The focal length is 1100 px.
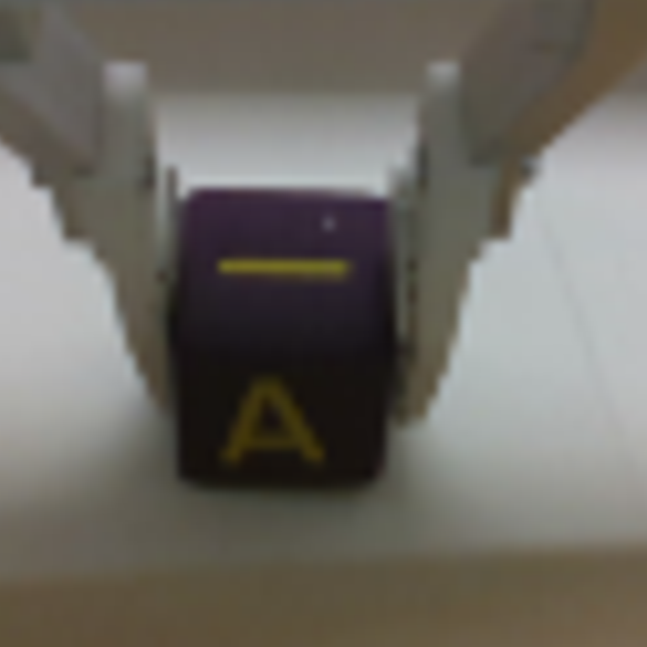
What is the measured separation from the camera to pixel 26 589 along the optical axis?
0.09 meters

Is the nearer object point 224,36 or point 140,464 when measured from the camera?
point 140,464

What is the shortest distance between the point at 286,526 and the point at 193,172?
82 mm

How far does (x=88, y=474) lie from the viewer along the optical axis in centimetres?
17.5

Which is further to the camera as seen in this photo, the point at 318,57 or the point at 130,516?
the point at 318,57

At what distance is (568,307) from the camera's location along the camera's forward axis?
211mm

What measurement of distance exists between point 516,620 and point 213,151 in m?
0.15

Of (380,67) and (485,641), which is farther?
(380,67)

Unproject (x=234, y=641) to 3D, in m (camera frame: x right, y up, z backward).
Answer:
(-0.007, -0.027, -0.092)

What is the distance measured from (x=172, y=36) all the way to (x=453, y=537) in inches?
5.36

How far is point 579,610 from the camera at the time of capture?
0.321ft

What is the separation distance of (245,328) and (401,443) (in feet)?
0.12

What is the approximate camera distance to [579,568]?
0.10m

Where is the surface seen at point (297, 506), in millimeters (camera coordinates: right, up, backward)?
(-4, -29, -175)

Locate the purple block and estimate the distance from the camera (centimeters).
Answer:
(276, 349), 16.4 centimeters

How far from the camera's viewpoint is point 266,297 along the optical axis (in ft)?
0.55

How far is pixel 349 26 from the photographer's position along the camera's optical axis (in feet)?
0.86

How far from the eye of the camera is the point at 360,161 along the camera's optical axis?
230 millimetres
